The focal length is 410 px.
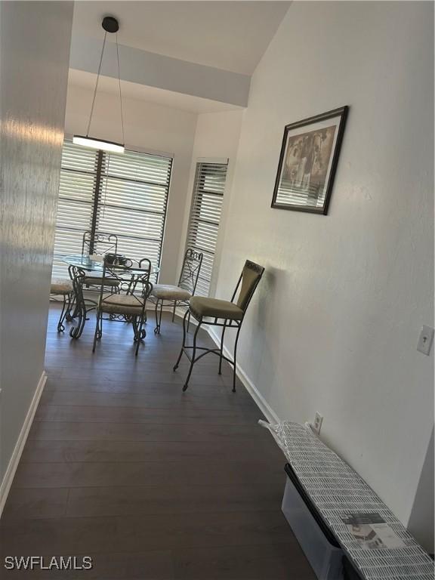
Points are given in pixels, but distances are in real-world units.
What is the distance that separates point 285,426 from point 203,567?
0.81 meters

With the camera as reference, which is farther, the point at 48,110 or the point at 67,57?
the point at 67,57

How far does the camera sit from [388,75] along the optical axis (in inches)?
80.5

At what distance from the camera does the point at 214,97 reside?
170 inches

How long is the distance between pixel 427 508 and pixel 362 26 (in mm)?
2483

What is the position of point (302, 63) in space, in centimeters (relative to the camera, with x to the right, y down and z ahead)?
(65, -172, 313)

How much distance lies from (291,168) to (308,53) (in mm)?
836

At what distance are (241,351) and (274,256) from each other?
1047 mm

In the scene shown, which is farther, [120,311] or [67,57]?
[120,311]

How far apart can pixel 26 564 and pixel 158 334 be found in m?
3.09

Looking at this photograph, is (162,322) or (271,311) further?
(162,322)

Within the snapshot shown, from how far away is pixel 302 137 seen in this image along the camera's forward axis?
9.77 ft

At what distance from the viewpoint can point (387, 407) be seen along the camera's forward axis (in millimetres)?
1837

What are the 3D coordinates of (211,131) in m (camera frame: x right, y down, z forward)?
(-0.08, -1.94, 5.01)

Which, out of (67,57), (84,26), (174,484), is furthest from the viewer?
(84,26)

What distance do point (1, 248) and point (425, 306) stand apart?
1.62m

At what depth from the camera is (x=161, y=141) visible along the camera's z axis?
519 cm

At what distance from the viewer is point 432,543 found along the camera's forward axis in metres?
1.66

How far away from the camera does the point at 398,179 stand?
6.27ft

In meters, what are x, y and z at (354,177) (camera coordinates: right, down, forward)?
(0.77, -0.63, 2.29)

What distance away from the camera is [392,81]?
201 cm

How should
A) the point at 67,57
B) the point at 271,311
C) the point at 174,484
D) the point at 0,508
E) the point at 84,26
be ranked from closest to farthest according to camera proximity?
the point at 0,508 < the point at 174,484 < the point at 67,57 < the point at 271,311 < the point at 84,26

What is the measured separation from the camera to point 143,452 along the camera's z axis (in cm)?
244
